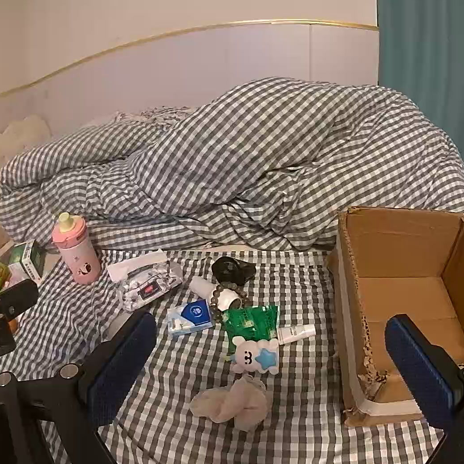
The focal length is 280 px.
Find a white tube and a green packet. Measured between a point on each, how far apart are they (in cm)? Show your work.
White tube: at (300, 331), depth ≈ 39.0 cm
Green packet: at (256, 323), depth ≈ 38.6 cm
Difference in the image plane ≈ 6.7 cm
Depth difference = 39.0 − 38.6 = 0.4 cm
Straight-line distance = √(difference in the image plane² + depth difference²) = √(6.7² + 0.4²) = 6.7 cm
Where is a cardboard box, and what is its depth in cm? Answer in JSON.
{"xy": [429, 265], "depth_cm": 44.1}
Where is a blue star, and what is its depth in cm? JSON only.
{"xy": [268, 360], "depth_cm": 33.1}
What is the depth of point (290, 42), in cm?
104.8
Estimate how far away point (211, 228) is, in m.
0.58
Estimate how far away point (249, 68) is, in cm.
112.4
